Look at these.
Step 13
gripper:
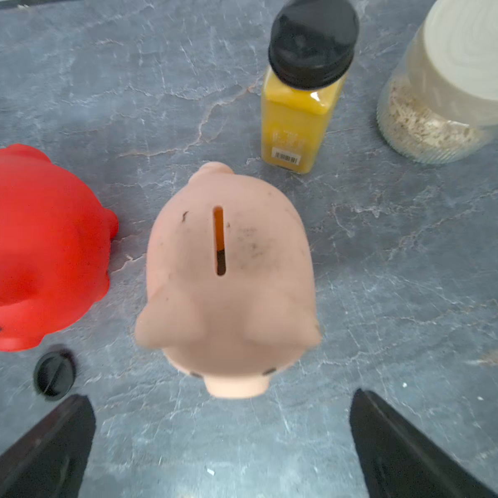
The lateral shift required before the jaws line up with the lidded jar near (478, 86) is 13.8 centimeters right.
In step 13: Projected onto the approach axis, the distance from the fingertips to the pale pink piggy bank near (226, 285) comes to 4.2 centimeters.
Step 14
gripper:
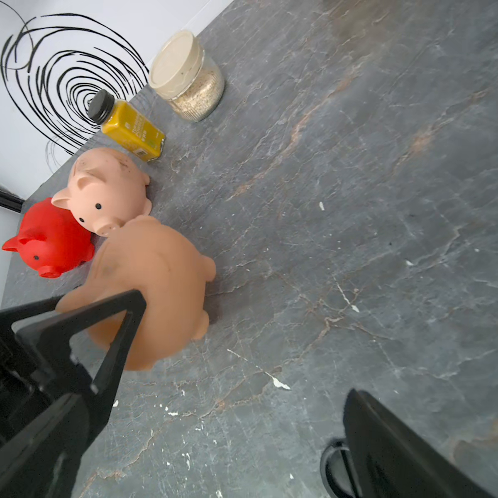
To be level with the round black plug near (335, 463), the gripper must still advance 5.0 centimeters.
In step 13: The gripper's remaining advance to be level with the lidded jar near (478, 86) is 11.1 centimeters.
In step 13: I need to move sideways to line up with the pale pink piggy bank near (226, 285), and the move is 0.1 centimeters right.
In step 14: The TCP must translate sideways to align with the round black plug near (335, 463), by 8.4 centimeters right.
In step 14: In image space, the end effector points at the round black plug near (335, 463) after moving down.
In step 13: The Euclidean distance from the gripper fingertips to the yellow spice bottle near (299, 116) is 14.9 centimeters.
